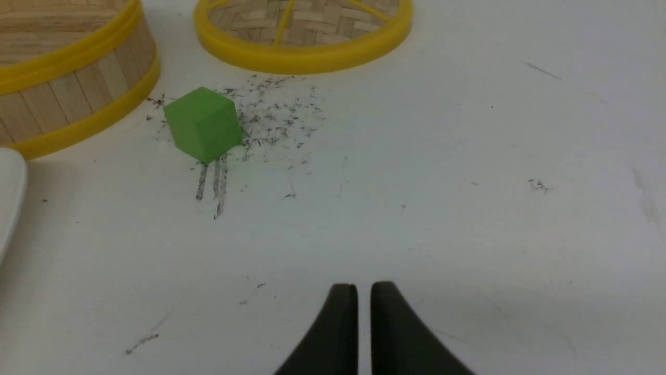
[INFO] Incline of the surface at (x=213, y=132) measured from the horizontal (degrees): 88°
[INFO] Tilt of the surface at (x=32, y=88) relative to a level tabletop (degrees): 83°
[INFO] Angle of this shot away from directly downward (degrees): 47°
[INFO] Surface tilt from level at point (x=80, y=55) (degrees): 81°
